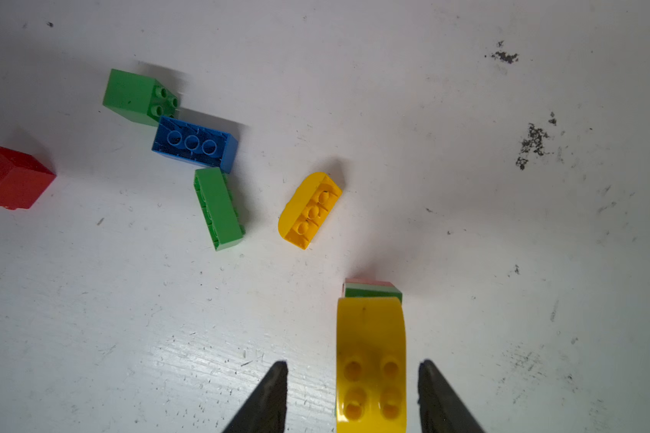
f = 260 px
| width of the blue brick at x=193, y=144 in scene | 0.03 m |
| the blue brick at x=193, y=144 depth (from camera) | 0.24 m |
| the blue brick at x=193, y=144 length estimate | 0.07 m |
